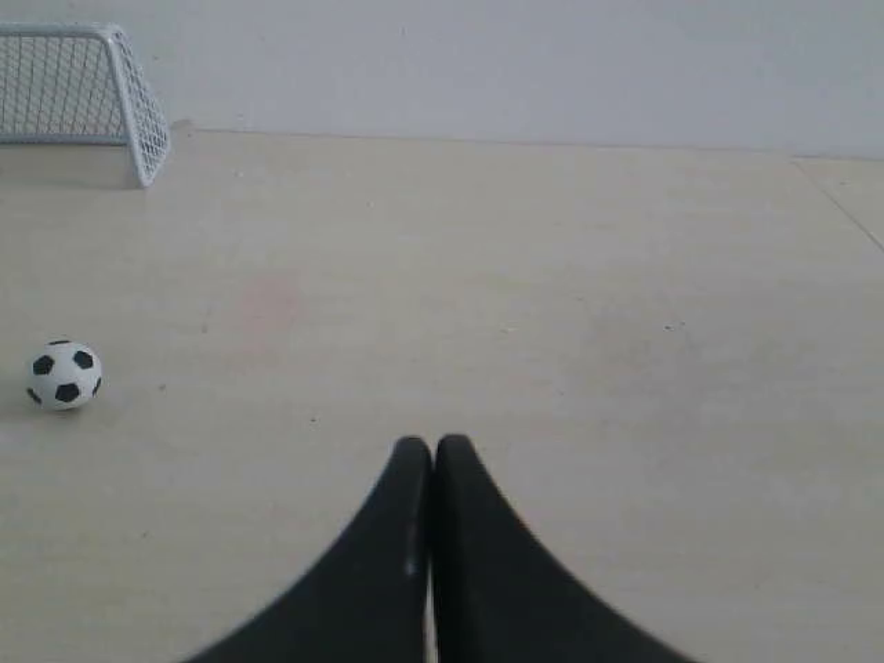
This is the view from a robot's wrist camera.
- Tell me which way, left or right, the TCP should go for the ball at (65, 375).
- For the ball at (65, 375), it's left.
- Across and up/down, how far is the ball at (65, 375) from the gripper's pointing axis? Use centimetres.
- It's 18.3 cm to the left and 8.0 cm down in the gripper's frame.
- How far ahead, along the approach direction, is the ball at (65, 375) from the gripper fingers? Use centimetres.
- Something like 20.8 cm.
